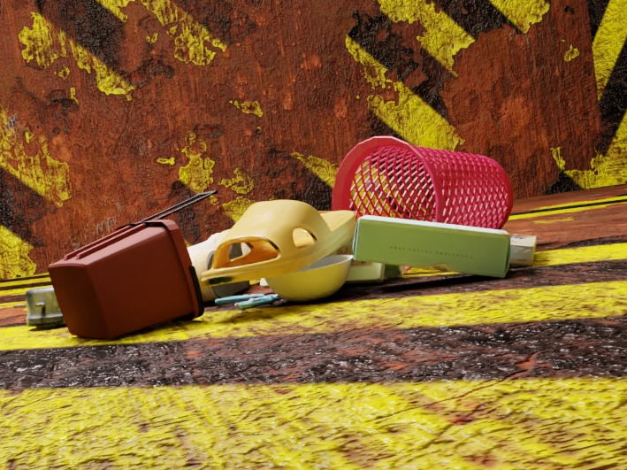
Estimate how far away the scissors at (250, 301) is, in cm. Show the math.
Edges: (214, 302), (279, 299)
True size across the view ~ 8.1 cm
Size in pixels = sqrt((279 - 214)**2 + (302 - 299)**2) = 65 px
Focal length ~ 810 px
Distance = focal length * true size / size in pixels = 810 * 8.1 / 65 = 100.9 cm
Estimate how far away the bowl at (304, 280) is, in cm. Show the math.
Edges: (269, 286), (352, 256)
True size across the view ~ 10.4 cm
Size in pixels = sqrt((352 - 269)**2 + (286 - 256)**2) = 88 px
Distance = focal length * true size / size in pixels = 810 * 10.4 / 88 = 95.7 cm
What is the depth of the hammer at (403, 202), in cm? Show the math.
Edges: (366, 195), (435, 203)
True size across the view ~ 11.4 cm
Size in pixels = sqrt((435 - 366)**2 + (203 - 195)**2) = 69 px
Distance = focal length * true size / size in pixels = 810 * 11.4 / 69 = 133.8 cm
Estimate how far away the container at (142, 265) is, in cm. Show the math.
Edges: (48, 266), (215, 193)
True size across the view ~ 20.9 cm
Size in pixels = sqrt((215 - 48)**2 + (266 - 193)**2) = 182 px
Distance = focal length * true size / size in pixels = 810 * 20.9 / 182 = 93.0 cm
